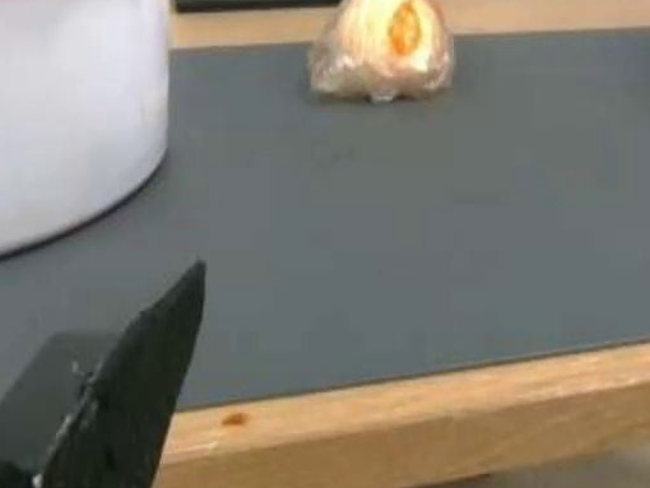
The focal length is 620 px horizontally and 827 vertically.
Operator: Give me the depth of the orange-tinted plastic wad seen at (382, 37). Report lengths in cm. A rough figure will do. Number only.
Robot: 42
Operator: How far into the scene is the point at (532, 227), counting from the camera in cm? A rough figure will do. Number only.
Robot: 30
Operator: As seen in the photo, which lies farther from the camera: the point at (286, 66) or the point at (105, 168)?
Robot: point at (286, 66)
